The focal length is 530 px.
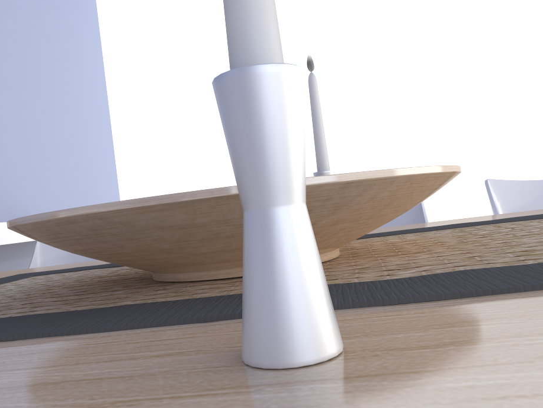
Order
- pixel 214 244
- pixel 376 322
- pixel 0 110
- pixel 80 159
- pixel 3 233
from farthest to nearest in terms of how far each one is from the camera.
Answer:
pixel 80 159, pixel 0 110, pixel 3 233, pixel 214 244, pixel 376 322

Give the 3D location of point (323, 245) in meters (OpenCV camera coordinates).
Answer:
(0.05, 0.04, 0.50)

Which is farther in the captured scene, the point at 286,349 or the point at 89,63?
the point at 89,63

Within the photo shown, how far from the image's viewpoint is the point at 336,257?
58 centimetres

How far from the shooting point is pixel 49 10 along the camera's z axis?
2.75m

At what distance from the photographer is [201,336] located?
288mm

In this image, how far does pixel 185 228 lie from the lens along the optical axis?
0.41 meters

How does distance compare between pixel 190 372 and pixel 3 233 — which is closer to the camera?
pixel 190 372

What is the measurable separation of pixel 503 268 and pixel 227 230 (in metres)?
0.20

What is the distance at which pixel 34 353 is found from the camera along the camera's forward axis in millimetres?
296

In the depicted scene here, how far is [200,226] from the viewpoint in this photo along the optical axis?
15.9 inches

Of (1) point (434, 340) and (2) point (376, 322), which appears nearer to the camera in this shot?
(1) point (434, 340)

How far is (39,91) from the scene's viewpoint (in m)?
2.56

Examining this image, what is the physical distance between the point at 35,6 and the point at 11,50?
0.38 meters

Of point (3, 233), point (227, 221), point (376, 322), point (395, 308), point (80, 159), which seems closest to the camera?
point (376, 322)

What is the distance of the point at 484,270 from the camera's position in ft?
1.22

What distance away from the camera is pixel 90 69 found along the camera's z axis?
3.13 m

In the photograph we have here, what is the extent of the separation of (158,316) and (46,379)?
0.11 meters

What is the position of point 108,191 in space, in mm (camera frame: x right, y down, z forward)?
(-991, -74, 3168)

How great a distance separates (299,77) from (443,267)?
0.82 feet

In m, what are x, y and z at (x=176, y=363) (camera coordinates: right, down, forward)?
(-0.04, 0.07, 0.24)

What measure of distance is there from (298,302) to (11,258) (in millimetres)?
2262

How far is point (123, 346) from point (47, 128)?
256 centimetres
